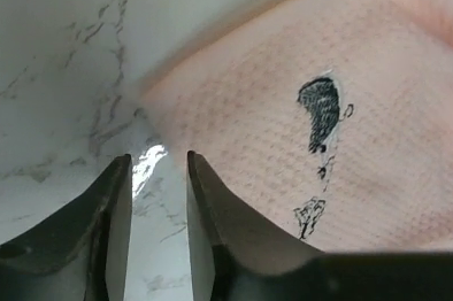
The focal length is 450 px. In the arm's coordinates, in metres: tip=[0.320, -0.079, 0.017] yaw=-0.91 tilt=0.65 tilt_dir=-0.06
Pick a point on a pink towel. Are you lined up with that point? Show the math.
Pink towel: at (355, 112)
Spot straight below the gripper: (146, 156)
Offset right in the image ≈ 0.095 m
Offset up in the image ≈ 0.000 m
Image right, in the arm's axes = (cos(yaw), sin(yaw)) = (cos(-0.91), sin(-0.91)) = (0.614, -0.790)
Image up, in the arm's axes = (-sin(yaw), cos(yaw)) = (0.790, 0.614)
Move = offset right × image right + offset up × image up = 0.095 × (0.614, -0.790) + 0.000 × (0.790, 0.614) = (0.058, -0.075) m
Goal = tip + move = (0.320, -0.079) + (0.058, -0.075) = (0.378, -0.154) m
Length of the move = √(0.058² + (-0.075)²) = 0.095 m
Lined up (within 0.02 m)? 0.095 ≥ 0.02, so no
